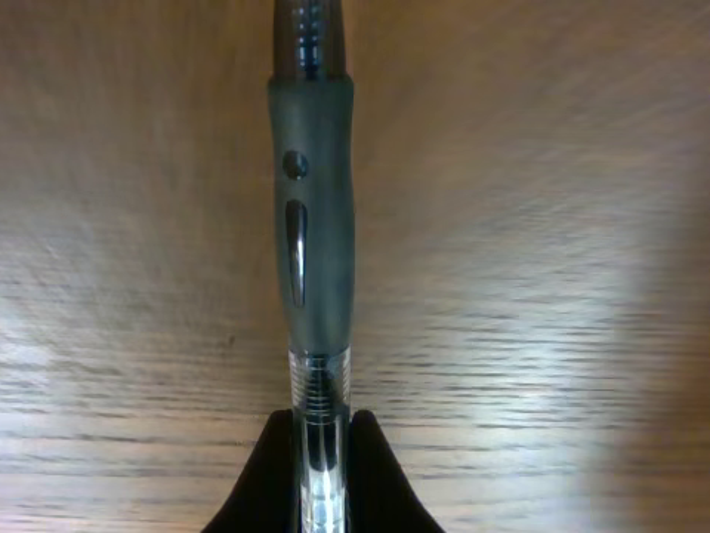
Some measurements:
Input: Estimate how far the surface at (266, 70) lies from the surface at (598, 203) in the physical scene.
Options: 4.2cm | 1.9cm | 2.8cm | 6.2cm
Output: 6.2cm
Input: How far does the camera sit from the surface at (135, 424)?
Options: 10.4cm | 18.6cm
Output: 10.4cm
Input: What depth does the camera see the surface at (598, 203) at?
Options: 8.8cm | 6.0cm
Output: 8.8cm
Input: Tell me the distance from the viewpoint to the surface at (244, 438).
Options: 22.6cm | 10.8cm | 97.7cm | 46.9cm
Output: 10.8cm
Input: depth from camera for the surface at (139, 276)
Options: 14.8cm | 8.9cm | 5.3cm | 3.2cm
Output: 8.9cm
Input: From where this photo was taken, how far away is the surface at (218, 27)?
Options: 10.8cm | 24.6cm | 7.1cm | 16.3cm
Output: 7.1cm
Input: Tell me how far into the scene the surface at (266, 70) sits, measured from the camera.
Options: 7.4cm | 11.2cm
Output: 7.4cm
